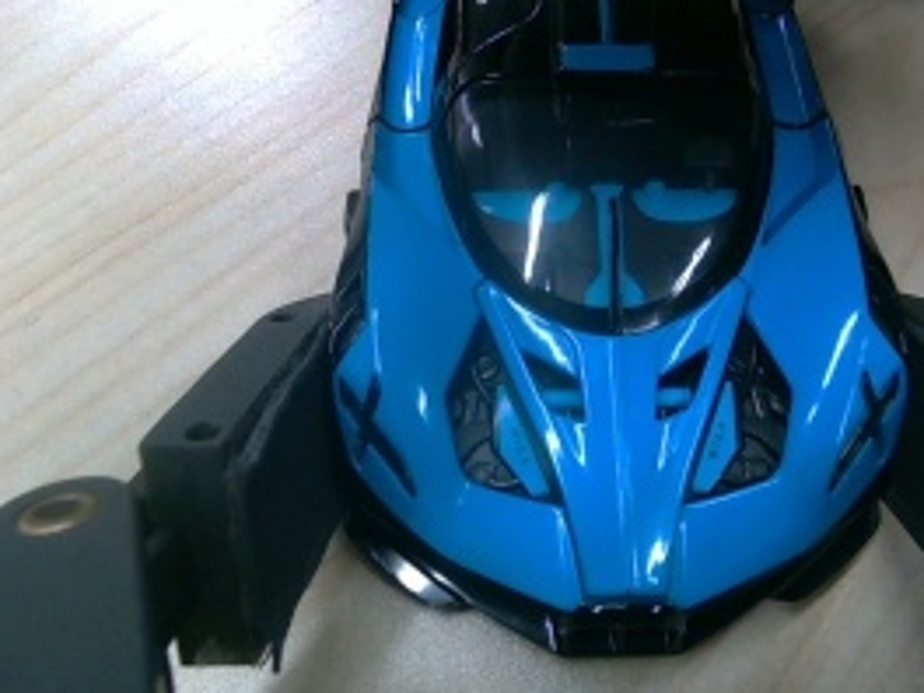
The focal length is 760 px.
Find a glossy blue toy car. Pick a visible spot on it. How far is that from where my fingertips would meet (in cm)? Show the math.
Where the fingertips would meet: pixel (600, 344), depth ≈ 11.4 cm
Glossy blue toy car: pixel (614, 316), depth ≈ 7.9 cm
Ahead = object depth − fingertip depth = 7.9 − 11.4 = -3.5 cm
Right of the fingertips ≈ -0.1 cm
Down from the fingertips ≈ -0.5 cm
Straight-line distance = √(ahead² + right² + down²) = √((-3.5)² + (-0.1)² + (-0.5)²) = 3.5 cm
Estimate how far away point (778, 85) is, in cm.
9.5
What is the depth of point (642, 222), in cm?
8.2
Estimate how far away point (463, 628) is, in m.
0.095
